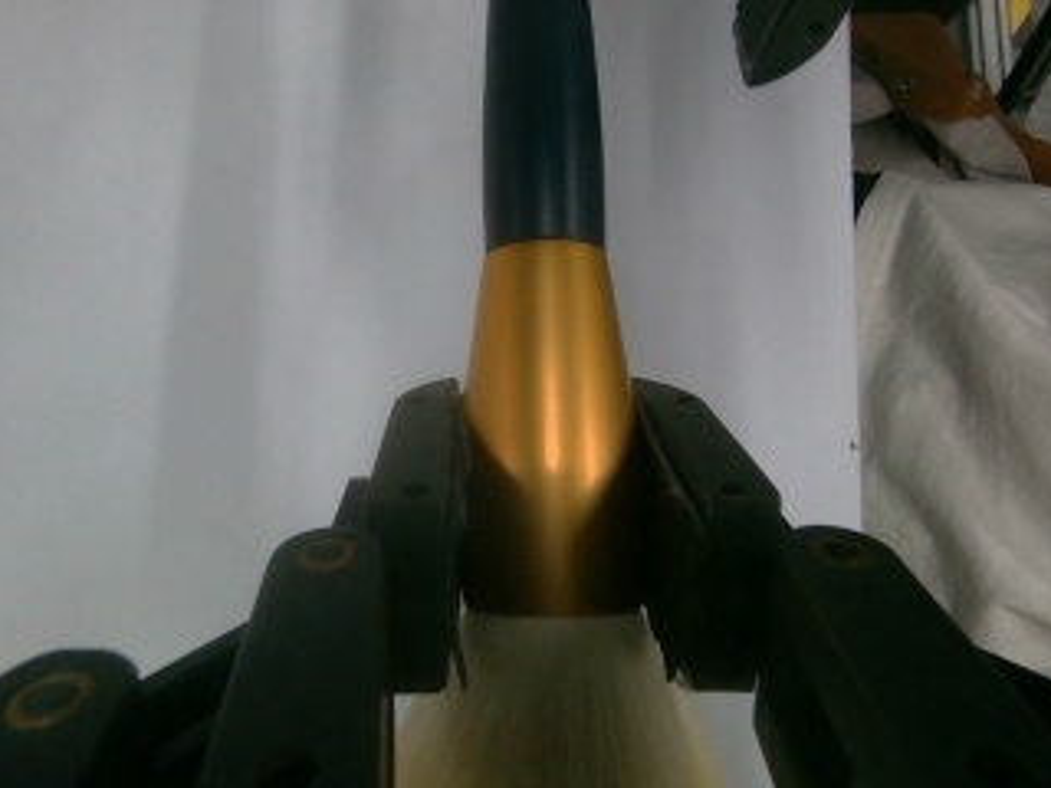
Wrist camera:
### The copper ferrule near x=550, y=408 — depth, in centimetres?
7.8 centimetres.

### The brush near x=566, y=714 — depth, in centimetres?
7.1 centimetres.

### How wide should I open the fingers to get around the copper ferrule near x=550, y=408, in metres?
Something like 0.018 metres.

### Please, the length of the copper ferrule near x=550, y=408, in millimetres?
About 41 millimetres, I think.

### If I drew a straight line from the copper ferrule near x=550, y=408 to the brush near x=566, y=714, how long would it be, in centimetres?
Roughly 3.1 centimetres in a straight line.

